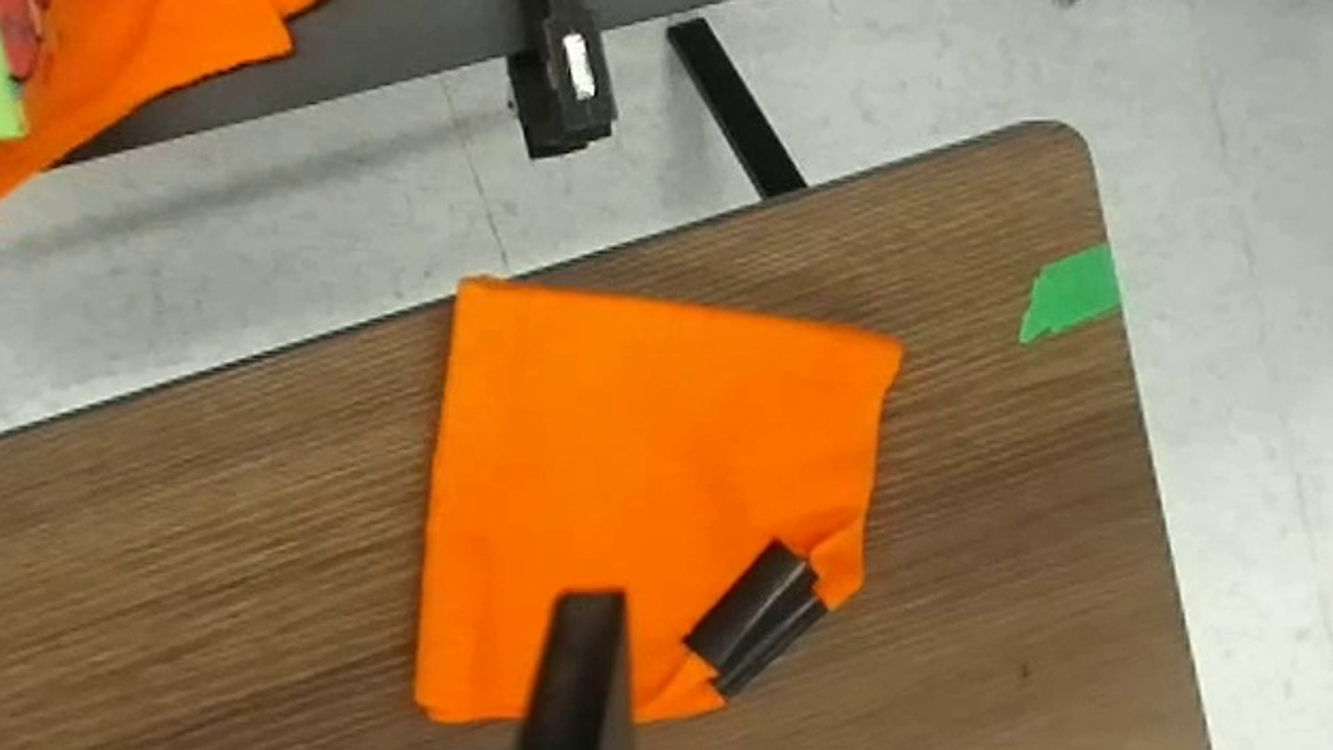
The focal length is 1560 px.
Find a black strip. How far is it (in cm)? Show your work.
Position in the image: (754, 616)
Endpoints: (709, 667), (810, 566)
Apparent size = sqrt((810 - 709)**2 + (667 - 566)**2) = 143 px
Physical size ~ 5.1 cm
Depth = focal length * physical size / apparent size = 1560 * 5.1 / 143 = 55.6 cm
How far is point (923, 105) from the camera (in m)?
1.244
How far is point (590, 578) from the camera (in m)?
0.551
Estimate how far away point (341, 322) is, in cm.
116.0
